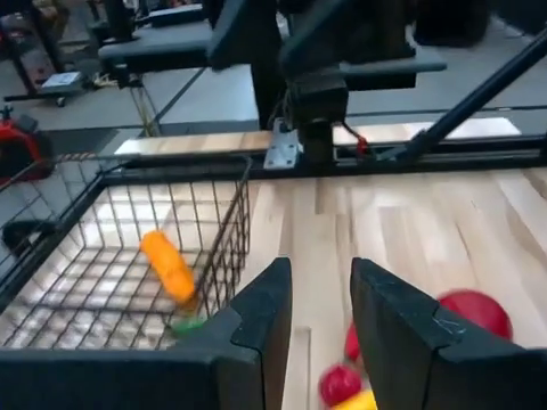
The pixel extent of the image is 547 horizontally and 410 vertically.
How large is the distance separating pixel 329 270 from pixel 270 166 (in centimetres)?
22.5

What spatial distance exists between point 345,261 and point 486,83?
310 mm

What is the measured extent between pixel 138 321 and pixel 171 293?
0.046m

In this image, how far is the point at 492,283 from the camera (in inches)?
15.02

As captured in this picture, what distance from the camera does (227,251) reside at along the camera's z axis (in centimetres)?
46.9

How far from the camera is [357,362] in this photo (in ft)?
1.066

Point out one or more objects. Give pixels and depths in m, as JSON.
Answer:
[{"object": "orange carrot", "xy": [168, 264], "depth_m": 0.419}]

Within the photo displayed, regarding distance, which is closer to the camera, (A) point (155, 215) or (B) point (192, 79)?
(A) point (155, 215)

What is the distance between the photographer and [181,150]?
27.87 inches

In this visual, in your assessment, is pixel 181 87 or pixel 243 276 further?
pixel 181 87

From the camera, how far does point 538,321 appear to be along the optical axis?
338mm

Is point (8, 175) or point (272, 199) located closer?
point (272, 199)

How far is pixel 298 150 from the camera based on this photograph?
61.4 centimetres

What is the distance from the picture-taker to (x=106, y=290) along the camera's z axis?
44.1cm

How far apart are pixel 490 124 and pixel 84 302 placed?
704 millimetres

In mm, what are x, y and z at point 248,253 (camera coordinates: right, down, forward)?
(-30, 61, 466)

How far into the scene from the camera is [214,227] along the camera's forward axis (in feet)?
1.692

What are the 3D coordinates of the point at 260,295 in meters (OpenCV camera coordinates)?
(-0.003, 0.020, 0.080)
